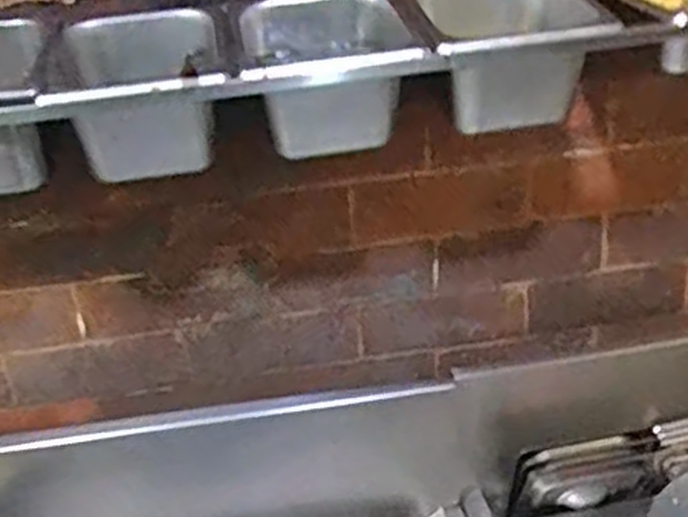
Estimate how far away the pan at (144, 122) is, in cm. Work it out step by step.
Edges: (140, 13), (140, 179)
Actual size ≈ 14.8 cm
Size in the image = 179 - 13 = 166 px
Focal length ≈ 850 px
Distance = focal length × actual size / size in the image = 850 × 14.8 / 166 = 75.8 cm
